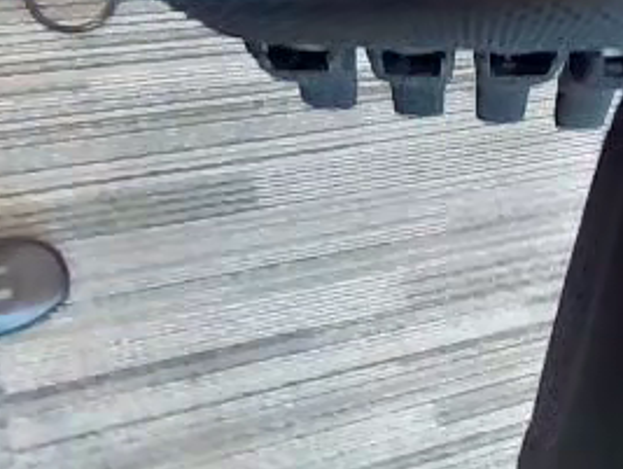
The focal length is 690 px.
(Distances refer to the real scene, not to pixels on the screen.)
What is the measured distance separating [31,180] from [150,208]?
9.0 cm

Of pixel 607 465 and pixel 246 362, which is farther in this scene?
pixel 246 362

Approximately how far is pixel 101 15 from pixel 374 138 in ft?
0.809

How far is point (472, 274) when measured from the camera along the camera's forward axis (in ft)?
2.050

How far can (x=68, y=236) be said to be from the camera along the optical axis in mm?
615

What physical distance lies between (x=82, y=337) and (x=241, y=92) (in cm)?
23.4

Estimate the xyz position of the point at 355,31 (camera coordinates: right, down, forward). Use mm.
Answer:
(5, -24, 81)

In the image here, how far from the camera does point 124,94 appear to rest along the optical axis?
24.50 inches

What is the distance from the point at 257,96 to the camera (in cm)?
62.7

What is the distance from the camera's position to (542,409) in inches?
2.79

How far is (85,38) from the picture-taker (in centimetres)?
62.4

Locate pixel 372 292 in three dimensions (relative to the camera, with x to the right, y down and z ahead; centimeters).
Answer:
(5.3, 5.2, 62.1)

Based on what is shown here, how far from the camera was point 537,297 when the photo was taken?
0.624m

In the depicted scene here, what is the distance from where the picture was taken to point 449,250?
0.626m

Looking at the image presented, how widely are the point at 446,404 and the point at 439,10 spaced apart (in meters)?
0.587

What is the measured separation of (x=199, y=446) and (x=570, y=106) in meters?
0.556

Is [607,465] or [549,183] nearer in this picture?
[607,465]

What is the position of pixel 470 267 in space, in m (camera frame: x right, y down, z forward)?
(0.143, 0.031, 0.625)

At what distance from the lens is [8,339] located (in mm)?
612

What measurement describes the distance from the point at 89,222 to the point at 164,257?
6.3 centimetres
